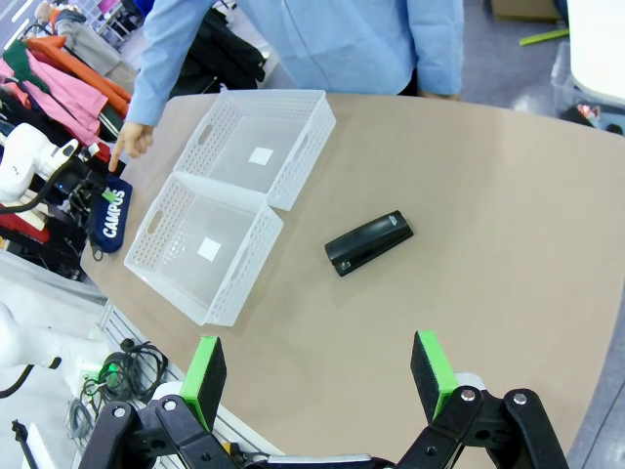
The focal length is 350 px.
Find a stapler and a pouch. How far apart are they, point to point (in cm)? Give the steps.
Stapler: pixel (369, 242), depth ≈ 45.6 cm
Pouch: pixel (108, 215), depth ≈ 81.9 cm
Offset across the image ≈ 61.0 cm
Depth offset = 81.9 - 45.6 = 36.3 cm
Straight-line distance = sqrt(offset across the image^2 + depth offset^2) = sqrt(61.0^2 + 36.3^2) = 71.0 cm
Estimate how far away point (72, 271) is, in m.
2.62
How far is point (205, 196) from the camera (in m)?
0.71
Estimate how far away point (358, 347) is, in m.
0.45
